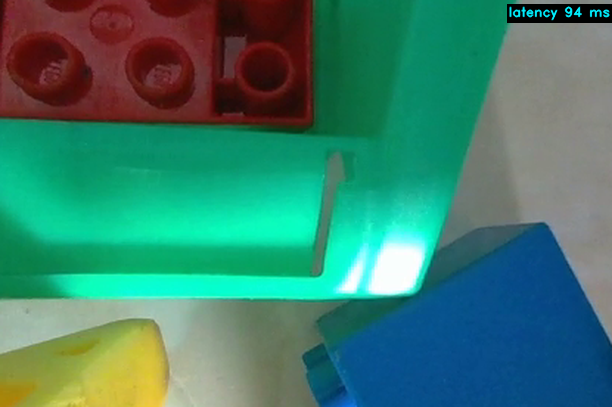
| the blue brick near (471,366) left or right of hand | right |
